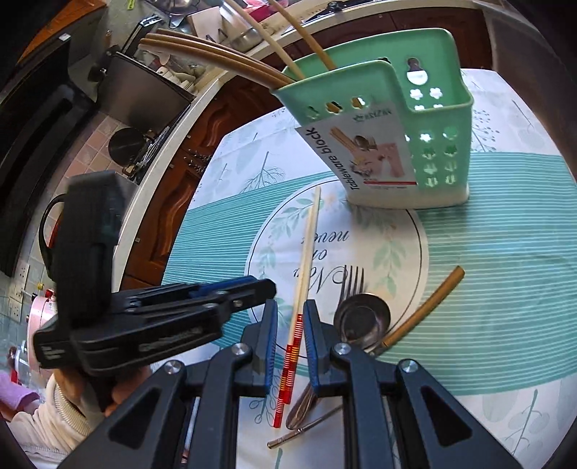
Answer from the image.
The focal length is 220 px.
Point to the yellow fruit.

No yellow fruit in view

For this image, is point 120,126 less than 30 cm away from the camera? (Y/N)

N

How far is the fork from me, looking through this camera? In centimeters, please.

Approximately 19.2 cm

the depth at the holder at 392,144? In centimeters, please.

Approximately 12.6 cm

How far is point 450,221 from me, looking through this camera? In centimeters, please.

Approximately 15.9 cm

